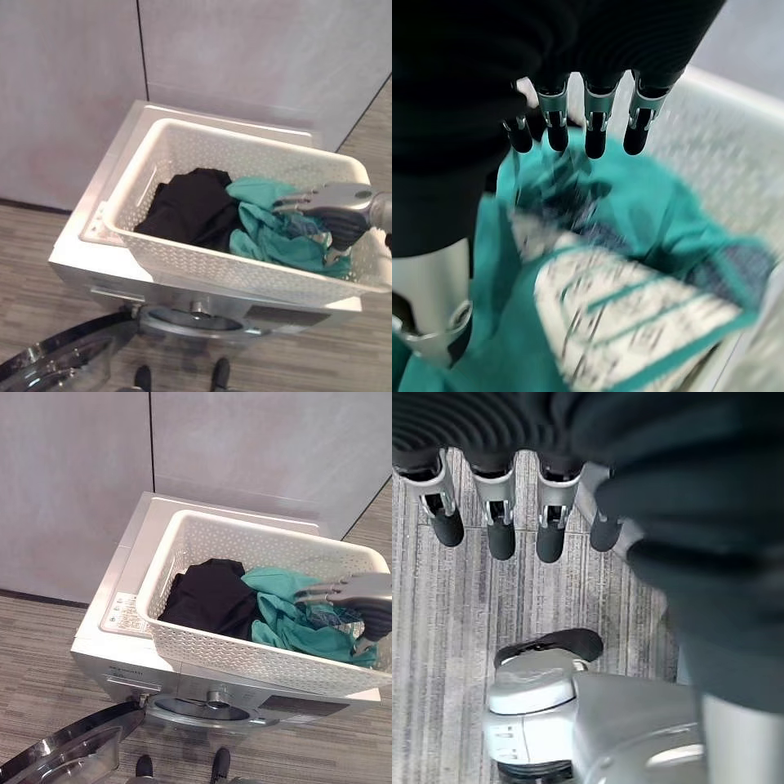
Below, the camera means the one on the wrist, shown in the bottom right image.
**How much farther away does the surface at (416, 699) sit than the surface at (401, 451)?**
425 mm

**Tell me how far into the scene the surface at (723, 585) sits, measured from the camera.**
73 mm

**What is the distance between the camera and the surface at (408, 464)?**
106 mm

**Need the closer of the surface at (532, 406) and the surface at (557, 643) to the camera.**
the surface at (532, 406)

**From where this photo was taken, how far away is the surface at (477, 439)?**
85 mm

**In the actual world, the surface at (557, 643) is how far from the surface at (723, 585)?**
488 mm

